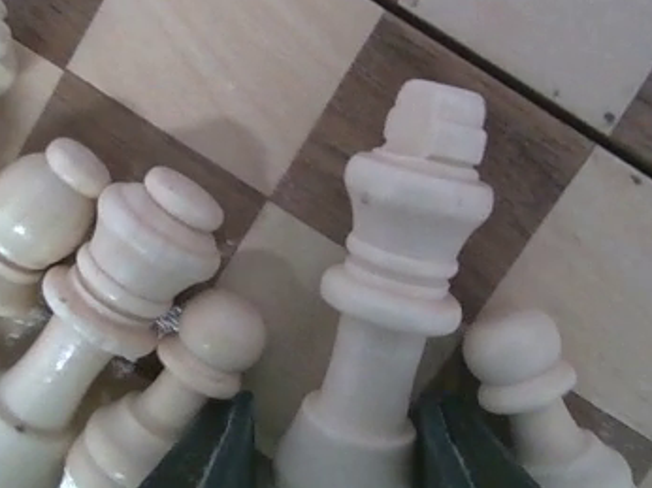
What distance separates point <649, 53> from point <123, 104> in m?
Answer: 0.065 m.
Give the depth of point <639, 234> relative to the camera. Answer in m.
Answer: 0.093 m.
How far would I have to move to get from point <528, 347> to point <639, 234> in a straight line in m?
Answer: 0.021 m.
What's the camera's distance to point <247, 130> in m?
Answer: 0.092 m.
